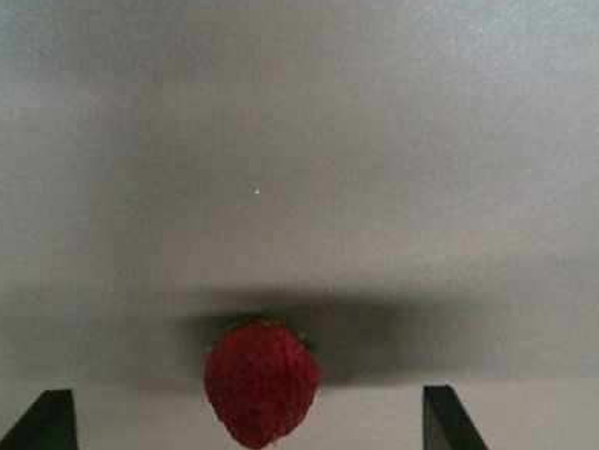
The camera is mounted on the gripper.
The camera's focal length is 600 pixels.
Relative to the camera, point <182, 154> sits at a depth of 0.155 m.
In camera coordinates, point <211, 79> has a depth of 0.147 m.
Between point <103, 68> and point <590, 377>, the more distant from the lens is point <590, 377>.
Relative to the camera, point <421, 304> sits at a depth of 0.171 m.
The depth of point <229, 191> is 0.159 m.
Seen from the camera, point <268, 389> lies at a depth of 0.156 m.
